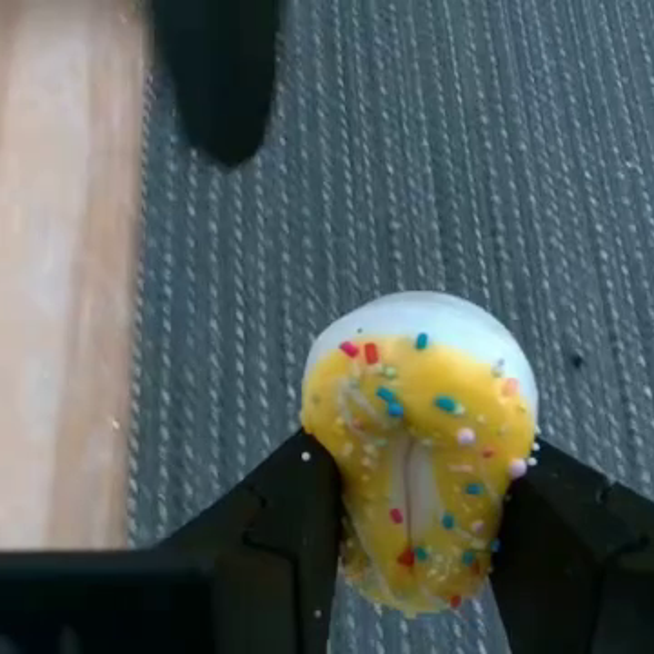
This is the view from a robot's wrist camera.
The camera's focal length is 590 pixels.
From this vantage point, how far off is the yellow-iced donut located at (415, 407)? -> About 2.9 in
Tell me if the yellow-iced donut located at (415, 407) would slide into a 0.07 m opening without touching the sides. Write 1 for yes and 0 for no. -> 1
